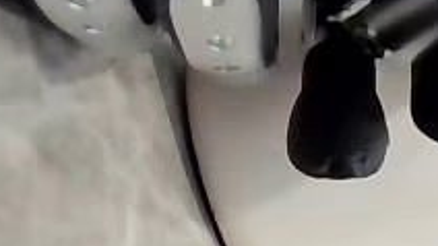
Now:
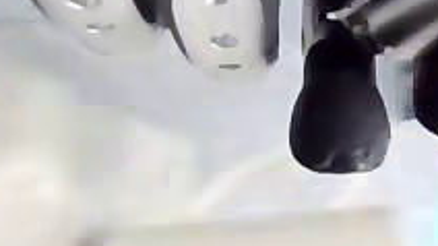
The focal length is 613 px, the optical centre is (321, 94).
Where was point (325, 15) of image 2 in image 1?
on the gripper
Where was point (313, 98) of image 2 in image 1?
on the gripper
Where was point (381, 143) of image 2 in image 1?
on the gripper
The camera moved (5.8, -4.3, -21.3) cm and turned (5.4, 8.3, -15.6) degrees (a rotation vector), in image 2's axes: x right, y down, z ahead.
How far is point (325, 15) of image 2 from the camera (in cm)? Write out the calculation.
Same point in image 1: it moves with the camera, so can't triangulate
Estimated depth ≈ 9.1 cm
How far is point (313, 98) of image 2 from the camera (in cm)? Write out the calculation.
Same point in image 1: it moves with the camera, so can't triangulate
Estimated depth ≈ 8.8 cm
